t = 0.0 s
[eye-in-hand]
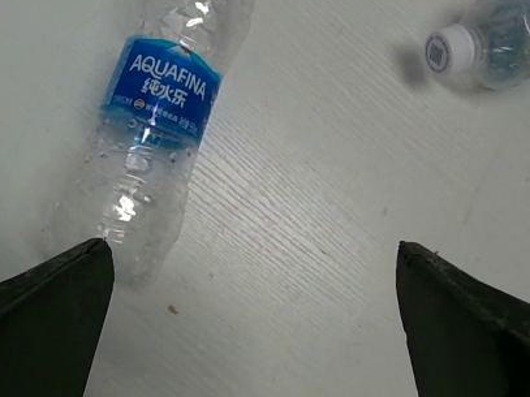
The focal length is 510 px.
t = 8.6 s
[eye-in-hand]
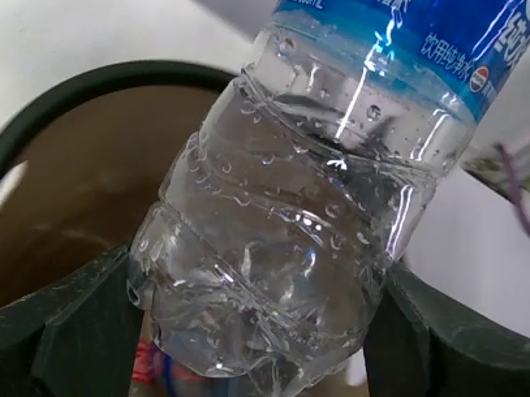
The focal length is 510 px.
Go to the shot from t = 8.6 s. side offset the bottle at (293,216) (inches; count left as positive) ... -0.4
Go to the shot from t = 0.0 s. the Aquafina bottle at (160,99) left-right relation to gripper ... left
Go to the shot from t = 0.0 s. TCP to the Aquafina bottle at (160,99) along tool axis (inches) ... 4.6
